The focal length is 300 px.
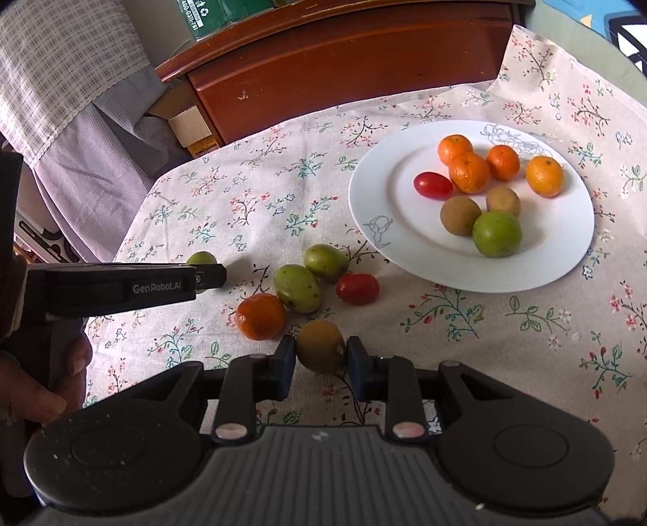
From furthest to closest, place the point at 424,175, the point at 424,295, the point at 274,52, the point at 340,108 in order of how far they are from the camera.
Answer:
the point at 340,108 > the point at 274,52 > the point at 424,175 > the point at 424,295

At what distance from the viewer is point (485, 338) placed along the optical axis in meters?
0.15

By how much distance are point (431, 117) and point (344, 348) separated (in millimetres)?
296

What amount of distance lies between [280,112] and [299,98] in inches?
1.31

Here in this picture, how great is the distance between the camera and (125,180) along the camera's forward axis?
493 mm

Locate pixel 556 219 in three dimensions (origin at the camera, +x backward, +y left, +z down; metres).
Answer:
(-0.170, -0.176, -0.039)

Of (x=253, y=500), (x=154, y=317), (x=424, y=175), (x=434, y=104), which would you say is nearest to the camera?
(x=253, y=500)

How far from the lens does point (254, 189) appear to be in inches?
12.38

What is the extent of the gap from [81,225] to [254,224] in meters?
0.53

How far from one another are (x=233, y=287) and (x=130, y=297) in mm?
126

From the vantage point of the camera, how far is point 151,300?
12.0 centimetres

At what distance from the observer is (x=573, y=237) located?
152 mm

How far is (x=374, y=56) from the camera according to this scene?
0.29 m

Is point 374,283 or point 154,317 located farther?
point 154,317

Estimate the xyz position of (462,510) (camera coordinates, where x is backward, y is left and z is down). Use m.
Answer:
(-0.033, -0.023, 0.039)

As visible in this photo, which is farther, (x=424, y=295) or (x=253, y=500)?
(x=424, y=295)

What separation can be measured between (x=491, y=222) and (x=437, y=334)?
7.5 cm

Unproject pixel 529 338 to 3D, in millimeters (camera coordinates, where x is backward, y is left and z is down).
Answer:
(-140, -121, 38)

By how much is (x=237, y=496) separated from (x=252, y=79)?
409mm

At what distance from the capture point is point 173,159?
0.55 metres

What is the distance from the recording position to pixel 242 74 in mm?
318

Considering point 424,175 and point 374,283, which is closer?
point 374,283

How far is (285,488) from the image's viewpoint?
0.04 m
